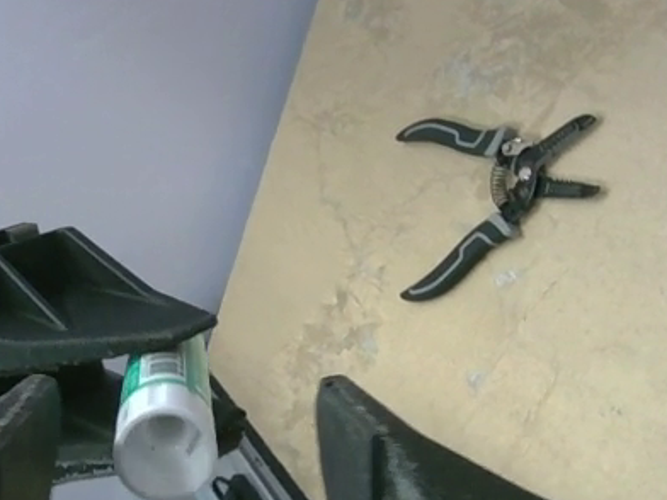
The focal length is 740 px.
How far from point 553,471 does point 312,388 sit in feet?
0.80

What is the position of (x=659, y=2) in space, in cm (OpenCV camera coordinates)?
(17.2, -13.2, 44.8)

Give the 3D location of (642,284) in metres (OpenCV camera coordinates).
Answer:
(0.161, 0.020, 0.429)

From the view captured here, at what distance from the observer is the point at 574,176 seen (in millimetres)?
472

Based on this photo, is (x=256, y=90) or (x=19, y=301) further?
(x=256, y=90)

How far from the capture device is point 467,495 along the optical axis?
10.1 cm

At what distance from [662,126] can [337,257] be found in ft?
0.91

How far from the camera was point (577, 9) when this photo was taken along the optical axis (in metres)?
0.49

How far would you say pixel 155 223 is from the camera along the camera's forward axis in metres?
0.76

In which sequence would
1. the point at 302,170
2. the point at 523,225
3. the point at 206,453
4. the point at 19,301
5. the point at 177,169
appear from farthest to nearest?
the point at 177,169 > the point at 302,170 > the point at 523,225 > the point at 19,301 > the point at 206,453

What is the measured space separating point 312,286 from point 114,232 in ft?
0.72

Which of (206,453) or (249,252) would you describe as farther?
(249,252)

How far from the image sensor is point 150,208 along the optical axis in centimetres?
74.8

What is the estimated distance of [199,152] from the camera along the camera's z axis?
2.475ft

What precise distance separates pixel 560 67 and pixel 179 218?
0.41m

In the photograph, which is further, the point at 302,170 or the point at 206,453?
the point at 302,170

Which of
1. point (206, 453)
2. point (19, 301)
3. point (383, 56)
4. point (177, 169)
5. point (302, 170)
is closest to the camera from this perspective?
point (206, 453)

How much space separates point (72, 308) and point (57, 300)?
0.038 feet

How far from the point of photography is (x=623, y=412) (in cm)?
42.4

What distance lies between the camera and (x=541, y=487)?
0.46 metres

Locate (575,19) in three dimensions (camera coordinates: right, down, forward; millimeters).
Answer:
(141, -137, 488)

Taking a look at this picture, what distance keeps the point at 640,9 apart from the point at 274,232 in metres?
0.37

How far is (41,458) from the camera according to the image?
0.14 m
